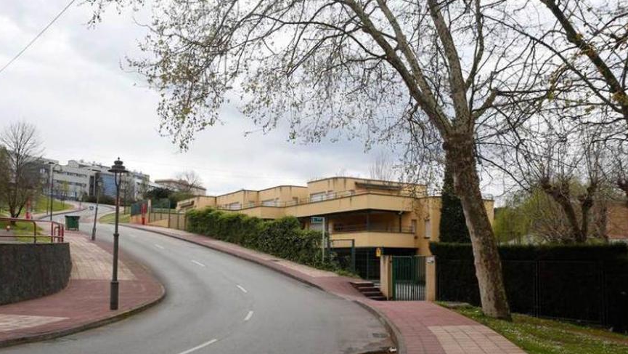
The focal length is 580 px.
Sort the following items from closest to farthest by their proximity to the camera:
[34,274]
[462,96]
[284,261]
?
[462,96] < [34,274] < [284,261]

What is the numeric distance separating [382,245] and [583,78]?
36.3 meters

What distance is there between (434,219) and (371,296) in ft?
69.0

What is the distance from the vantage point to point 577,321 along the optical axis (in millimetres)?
20616

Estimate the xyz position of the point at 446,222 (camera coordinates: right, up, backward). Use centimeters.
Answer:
(845, -291, -3701)

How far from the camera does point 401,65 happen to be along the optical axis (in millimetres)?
15788

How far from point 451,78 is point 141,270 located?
1838 centimetres

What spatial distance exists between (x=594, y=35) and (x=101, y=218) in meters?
78.1

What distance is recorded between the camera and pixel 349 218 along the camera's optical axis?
2030 inches

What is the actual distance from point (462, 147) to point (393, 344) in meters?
5.54

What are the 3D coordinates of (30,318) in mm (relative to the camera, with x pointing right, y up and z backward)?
(-7079, -3531, -14533)

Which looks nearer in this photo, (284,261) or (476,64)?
(476,64)

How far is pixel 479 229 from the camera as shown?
15786 millimetres

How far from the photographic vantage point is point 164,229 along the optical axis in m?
55.0

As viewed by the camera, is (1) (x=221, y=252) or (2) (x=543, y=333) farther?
(1) (x=221, y=252)

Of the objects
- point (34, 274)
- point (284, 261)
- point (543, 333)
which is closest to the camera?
point (543, 333)

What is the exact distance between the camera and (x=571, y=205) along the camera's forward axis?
26039 millimetres

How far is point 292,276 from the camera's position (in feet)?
95.0

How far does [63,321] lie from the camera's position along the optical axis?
46.5 feet

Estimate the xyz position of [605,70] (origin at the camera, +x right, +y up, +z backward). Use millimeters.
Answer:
(5001, 1816, -9969)

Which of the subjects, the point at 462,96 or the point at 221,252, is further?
the point at 221,252

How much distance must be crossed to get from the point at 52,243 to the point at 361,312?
446 inches

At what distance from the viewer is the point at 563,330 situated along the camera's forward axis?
50.6 feet
